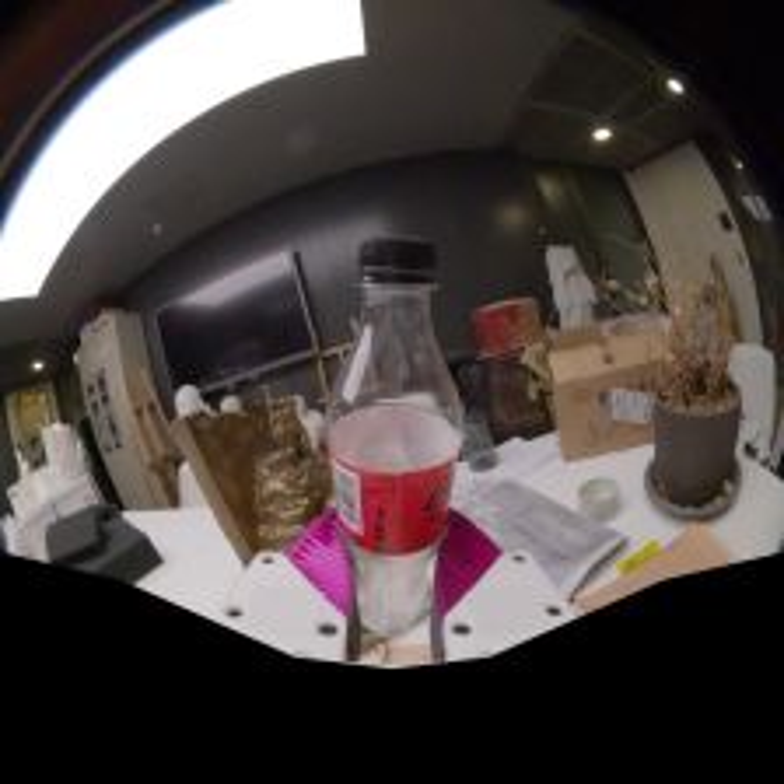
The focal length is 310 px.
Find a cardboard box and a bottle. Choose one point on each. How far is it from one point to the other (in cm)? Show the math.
Cardboard box: pixel (586, 376), depth ≈ 60.4 cm
Bottle: pixel (393, 411), depth ≈ 8.7 cm
Gap across the image ≈ 44.5 cm
Depth gap = 60.4 − 8.7 = 51.7 cm
Straight-line distance = √(gap across the image² + depth gap²) = √(44.5² + 51.7²) = 68.2 cm
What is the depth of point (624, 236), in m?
2.355
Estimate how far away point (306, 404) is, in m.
2.384
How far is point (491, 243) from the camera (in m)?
2.190
